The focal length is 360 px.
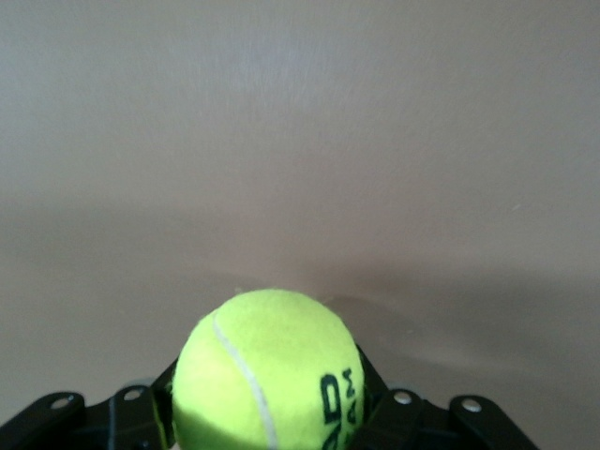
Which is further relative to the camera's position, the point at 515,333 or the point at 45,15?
the point at 45,15

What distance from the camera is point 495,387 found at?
0.520 ft

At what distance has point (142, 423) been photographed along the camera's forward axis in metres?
0.095

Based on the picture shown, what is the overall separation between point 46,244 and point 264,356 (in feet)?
0.535

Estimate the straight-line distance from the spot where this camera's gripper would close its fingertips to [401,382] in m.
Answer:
0.058

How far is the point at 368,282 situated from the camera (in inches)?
6.46

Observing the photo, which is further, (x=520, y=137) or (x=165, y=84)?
(x=165, y=84)

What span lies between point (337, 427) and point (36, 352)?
0.640ft

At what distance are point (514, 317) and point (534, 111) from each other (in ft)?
0.280

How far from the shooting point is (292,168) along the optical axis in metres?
0.165

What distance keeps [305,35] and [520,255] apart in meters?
0.131

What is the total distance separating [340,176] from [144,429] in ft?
0.382

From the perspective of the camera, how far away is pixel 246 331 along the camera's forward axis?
0.107 m

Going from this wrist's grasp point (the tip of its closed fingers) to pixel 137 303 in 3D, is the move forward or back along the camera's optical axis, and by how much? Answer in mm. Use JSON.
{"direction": "forward", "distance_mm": 25}

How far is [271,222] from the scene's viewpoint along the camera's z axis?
0.170m

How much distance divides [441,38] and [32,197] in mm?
215

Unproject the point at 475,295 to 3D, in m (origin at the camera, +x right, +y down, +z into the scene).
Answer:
(0.075, 0.030, 0.156)

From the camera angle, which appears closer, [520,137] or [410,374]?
[520,137]

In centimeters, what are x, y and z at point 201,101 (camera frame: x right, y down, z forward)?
(-4.7, -5.8, 16.9)

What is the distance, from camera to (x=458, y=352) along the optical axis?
16.0 centimetres

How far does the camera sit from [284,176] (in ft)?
0.544

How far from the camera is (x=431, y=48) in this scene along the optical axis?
14.8 centimetres

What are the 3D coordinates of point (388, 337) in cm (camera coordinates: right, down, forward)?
(3.9, 5.1, 16.5)

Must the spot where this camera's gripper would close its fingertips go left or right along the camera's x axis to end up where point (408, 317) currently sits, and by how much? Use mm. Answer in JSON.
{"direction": "right", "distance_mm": 58}

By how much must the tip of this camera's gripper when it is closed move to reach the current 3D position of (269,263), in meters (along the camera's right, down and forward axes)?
(-0.005, -0.042, 0.009)
